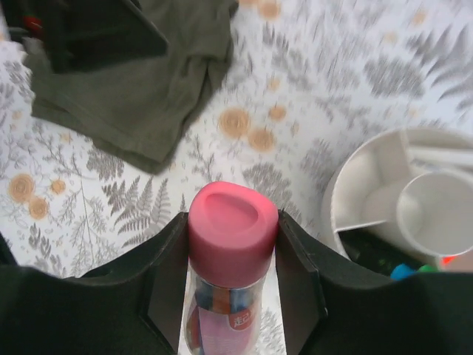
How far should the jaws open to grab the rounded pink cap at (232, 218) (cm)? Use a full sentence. The true width of the rounded pink cap at (232, 218) is 3.8 cm.
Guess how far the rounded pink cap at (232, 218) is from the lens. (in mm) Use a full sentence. In this image, the depth of the rounded pink cap at (232, 218) is roughly 126 mm.
